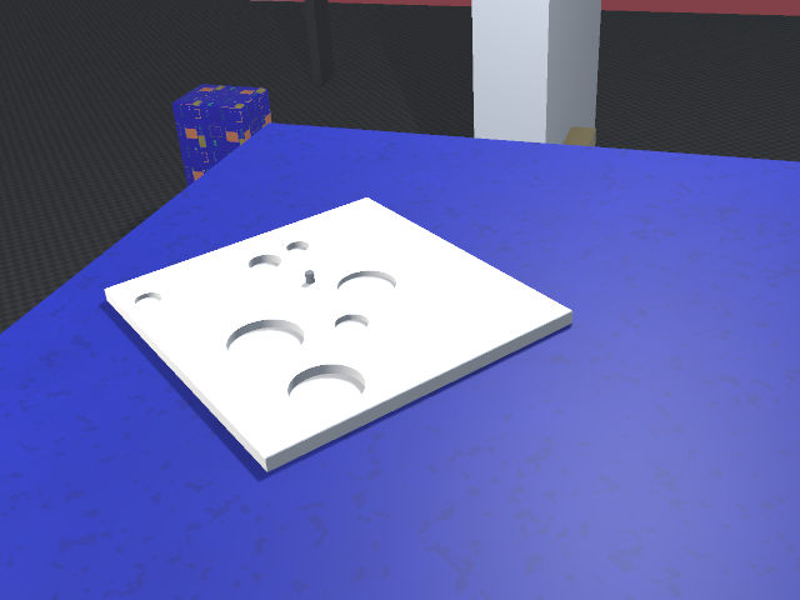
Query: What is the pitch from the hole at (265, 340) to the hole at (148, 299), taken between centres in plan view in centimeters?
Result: ~10cm.
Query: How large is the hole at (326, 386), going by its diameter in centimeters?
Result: ~4cm.
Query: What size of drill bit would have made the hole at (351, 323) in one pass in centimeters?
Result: ~2cm.
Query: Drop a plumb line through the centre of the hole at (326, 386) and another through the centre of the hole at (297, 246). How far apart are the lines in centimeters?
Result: ~17cm.
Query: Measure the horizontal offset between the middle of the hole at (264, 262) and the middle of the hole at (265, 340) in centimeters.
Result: ~10cm.
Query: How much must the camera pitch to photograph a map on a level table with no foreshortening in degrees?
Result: ~59°.
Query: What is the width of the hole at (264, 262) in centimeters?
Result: ~2cm.
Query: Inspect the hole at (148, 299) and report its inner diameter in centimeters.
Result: ~2cm.
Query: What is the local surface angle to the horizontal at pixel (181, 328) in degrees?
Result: ~0°.
